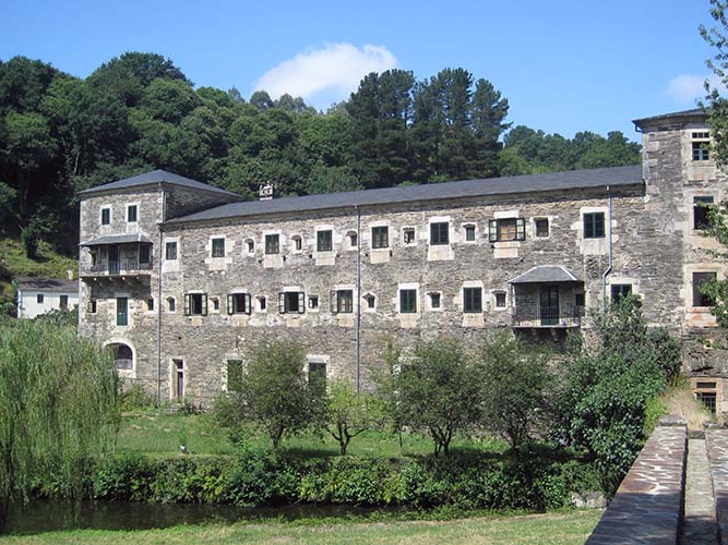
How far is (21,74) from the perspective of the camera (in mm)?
66334

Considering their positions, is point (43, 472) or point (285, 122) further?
point (285, 122)

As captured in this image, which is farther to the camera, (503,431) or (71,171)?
(71,171)

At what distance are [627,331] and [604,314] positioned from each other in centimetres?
112

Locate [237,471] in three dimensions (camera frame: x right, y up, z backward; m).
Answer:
(-3.91, -6.15, -23.86)

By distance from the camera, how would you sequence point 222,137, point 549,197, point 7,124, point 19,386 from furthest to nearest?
point 222,137 → point 7,124 → point 549,197 → point 19,386

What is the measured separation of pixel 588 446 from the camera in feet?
74.2

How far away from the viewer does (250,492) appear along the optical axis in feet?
77.6

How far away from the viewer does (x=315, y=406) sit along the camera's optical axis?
2526 cm

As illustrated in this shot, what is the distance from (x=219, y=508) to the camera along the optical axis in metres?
23.3

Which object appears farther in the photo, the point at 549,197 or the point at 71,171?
the point at 71,171

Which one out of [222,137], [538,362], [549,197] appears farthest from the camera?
[222,137]

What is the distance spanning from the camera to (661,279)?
25904mm

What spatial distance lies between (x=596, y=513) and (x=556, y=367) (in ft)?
30.2

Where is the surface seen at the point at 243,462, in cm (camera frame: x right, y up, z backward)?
(-374, -594, -2410)

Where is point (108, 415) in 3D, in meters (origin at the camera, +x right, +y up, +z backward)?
(-7.02, -3.95, -21.29)

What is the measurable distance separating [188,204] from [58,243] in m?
27.5

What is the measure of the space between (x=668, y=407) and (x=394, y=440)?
34.5ft

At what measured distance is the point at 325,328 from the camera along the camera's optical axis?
3207cm

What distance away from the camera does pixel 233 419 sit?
24771mm

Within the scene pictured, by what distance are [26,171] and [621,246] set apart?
50.4m

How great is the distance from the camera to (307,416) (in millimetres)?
25041

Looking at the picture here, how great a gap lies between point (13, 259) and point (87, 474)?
3738cm
